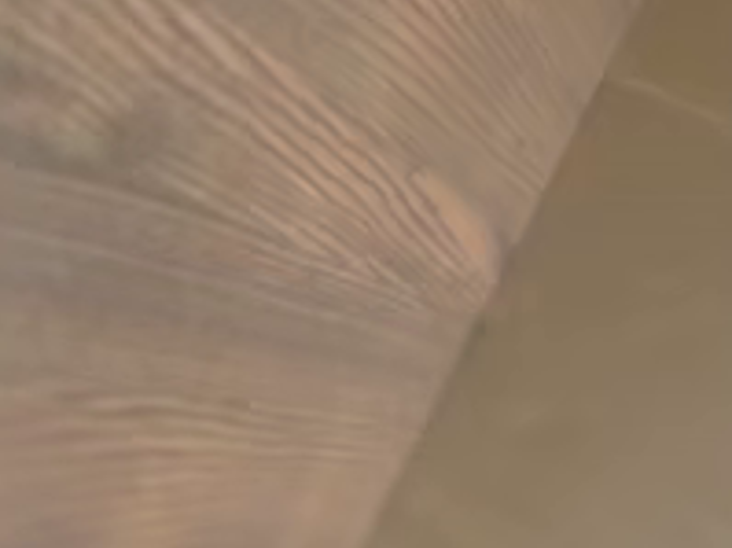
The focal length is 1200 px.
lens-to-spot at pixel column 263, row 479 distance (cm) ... 73.3
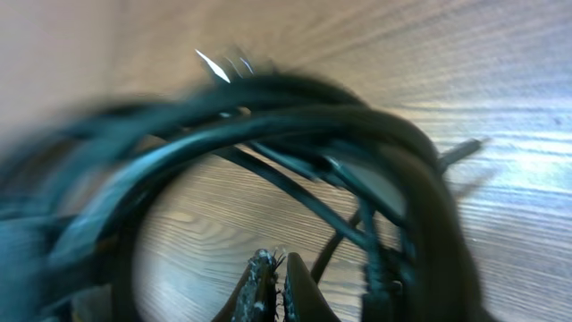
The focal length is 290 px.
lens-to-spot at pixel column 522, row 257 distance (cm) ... 21.1
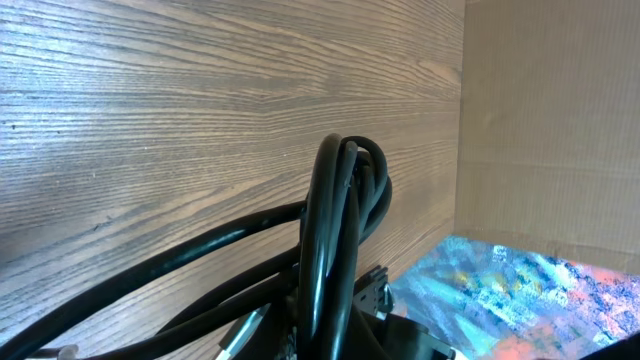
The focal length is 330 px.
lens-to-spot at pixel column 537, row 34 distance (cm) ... 69.9
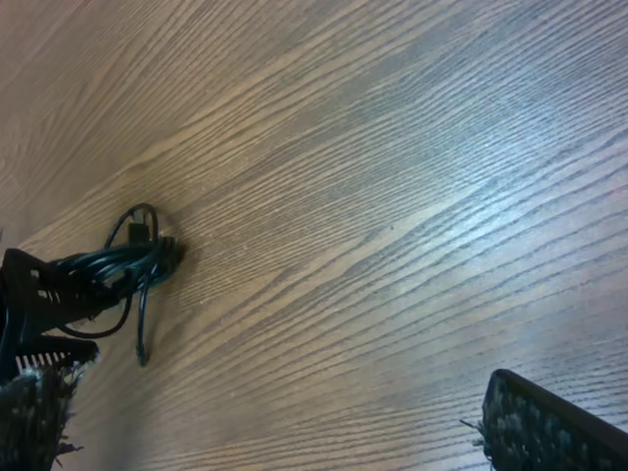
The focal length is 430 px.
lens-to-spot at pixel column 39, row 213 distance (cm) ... 48.9
